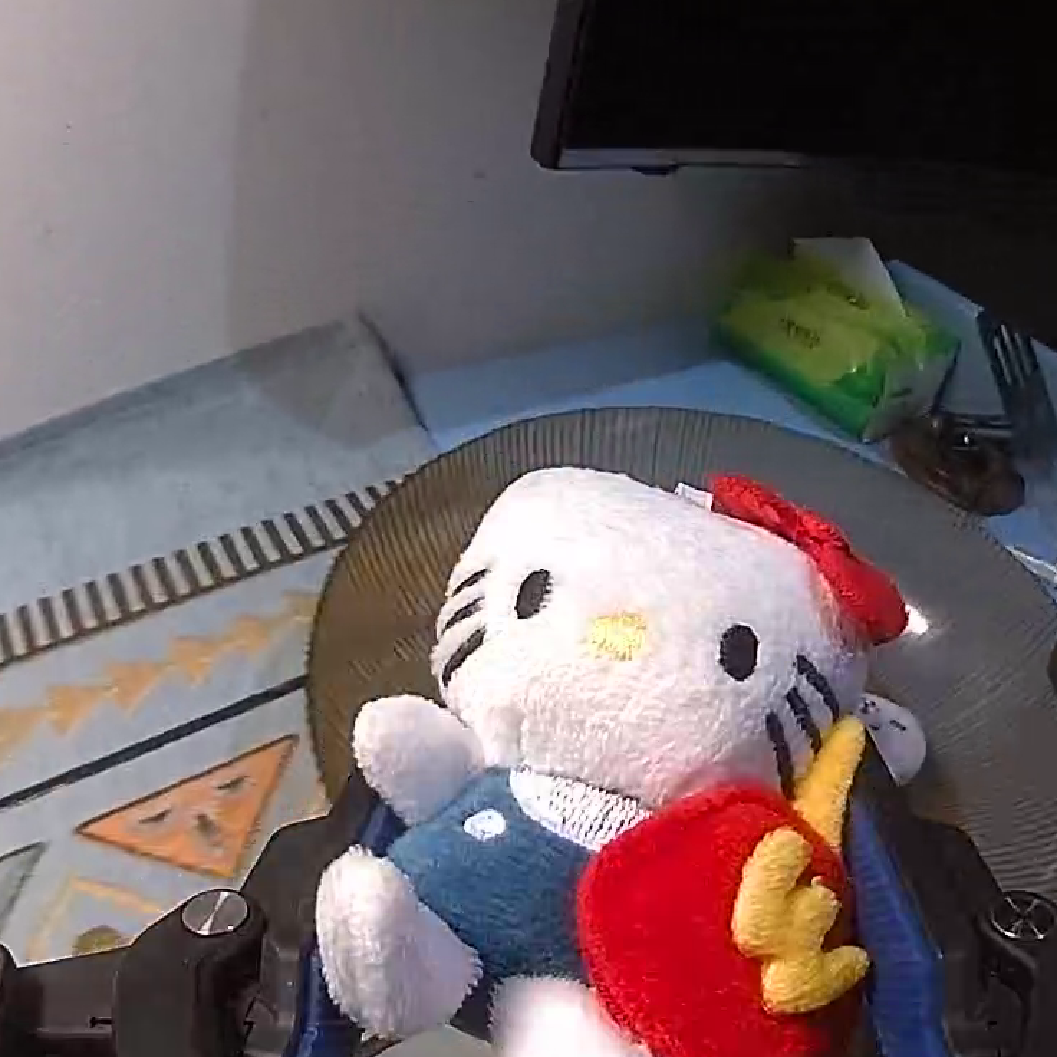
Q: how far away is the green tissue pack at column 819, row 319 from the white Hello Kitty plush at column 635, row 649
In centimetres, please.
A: 48.4 centimetres
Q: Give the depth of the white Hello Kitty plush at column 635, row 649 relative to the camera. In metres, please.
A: 0.093 metres
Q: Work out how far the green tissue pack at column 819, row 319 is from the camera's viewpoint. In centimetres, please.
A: 53.9 centimetres
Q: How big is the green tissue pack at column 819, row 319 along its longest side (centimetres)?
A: 15.0 centimetres
